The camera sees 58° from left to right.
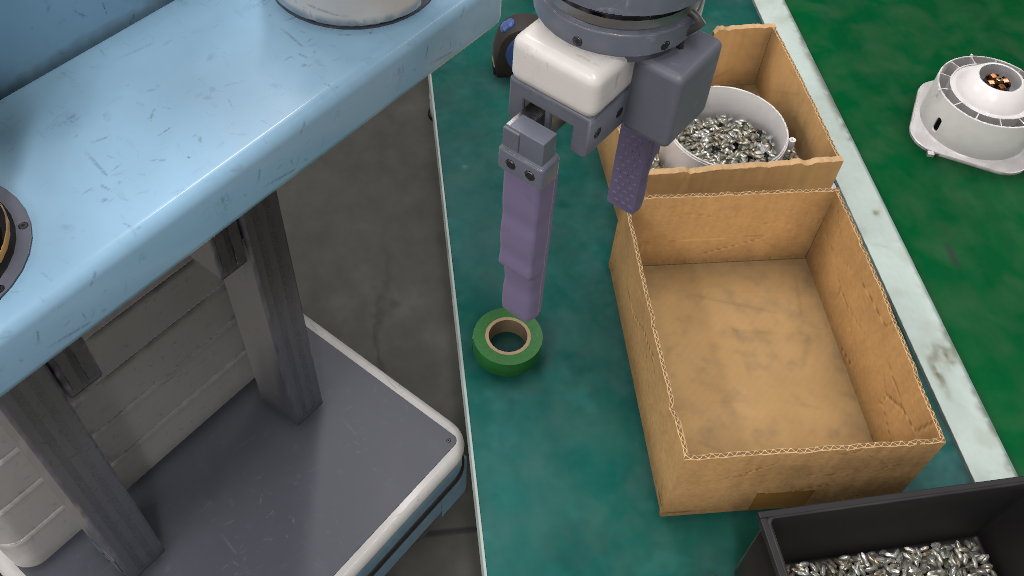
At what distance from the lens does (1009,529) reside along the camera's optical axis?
0.714m

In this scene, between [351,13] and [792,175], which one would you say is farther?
[792,175]

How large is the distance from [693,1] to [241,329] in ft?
3.422

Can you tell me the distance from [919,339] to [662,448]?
30.4 centimetres

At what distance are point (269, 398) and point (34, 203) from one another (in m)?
0.847

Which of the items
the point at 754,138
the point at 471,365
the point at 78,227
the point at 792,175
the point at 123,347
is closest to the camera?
the point at 78,227

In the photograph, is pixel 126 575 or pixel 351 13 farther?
pixel 126 575

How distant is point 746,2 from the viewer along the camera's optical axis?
1185mm

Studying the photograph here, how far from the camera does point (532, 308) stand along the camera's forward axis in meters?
0.440

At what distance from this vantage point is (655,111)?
1.172 feet

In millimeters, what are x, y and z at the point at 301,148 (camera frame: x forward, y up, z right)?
(645, 96, -146)

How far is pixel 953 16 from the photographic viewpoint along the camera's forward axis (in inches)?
46.67

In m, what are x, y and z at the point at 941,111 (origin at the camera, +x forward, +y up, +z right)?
(1.015, 0.192, 0.468)

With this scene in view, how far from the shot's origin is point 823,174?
2.988ft

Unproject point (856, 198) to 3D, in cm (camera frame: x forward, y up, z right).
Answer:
(97.9, 9.4, 36.2)

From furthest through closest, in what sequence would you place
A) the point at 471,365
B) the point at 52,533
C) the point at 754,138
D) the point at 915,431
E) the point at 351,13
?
the point at 52,533 > the point at 754,138 > the point at 471,365 > the point at 915,431 > the point at 351,13

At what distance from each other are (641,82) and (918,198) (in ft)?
2.427

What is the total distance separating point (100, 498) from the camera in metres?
1.080

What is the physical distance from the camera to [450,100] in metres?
1.045

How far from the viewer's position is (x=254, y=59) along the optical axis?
26.06 inches

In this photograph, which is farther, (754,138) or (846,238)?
(754,138)

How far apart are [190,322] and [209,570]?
33.6cm

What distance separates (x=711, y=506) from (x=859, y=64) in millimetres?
631
